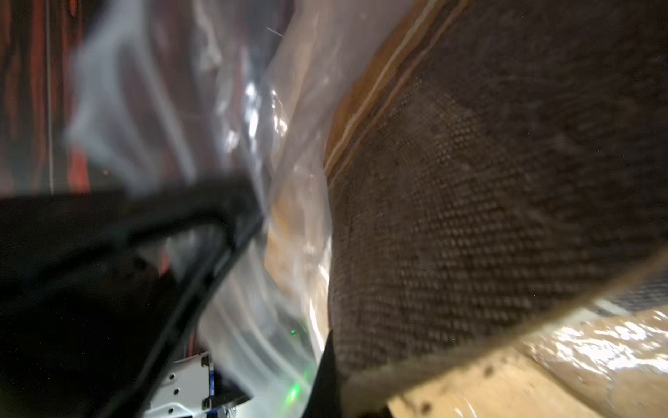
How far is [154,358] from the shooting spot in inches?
2.80

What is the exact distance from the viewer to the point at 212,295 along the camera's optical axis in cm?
7.9

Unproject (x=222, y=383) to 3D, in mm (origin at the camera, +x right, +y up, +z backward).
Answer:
(-159, -230, -328)

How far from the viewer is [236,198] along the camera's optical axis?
6.7 centimetres

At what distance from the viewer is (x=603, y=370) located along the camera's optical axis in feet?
0.529

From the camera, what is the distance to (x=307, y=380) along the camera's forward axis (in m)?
0.373

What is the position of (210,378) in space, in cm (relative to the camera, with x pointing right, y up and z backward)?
(-17.1, -21.7, -31.9)

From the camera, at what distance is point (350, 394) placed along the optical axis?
0.211ft

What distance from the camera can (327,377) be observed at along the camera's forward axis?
71 millimetres

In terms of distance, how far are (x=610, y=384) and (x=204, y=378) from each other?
0.410 meters

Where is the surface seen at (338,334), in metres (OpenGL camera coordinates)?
(0.001, -0.040, -0.079)

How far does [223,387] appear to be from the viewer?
326 millimetres

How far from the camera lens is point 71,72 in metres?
0.433
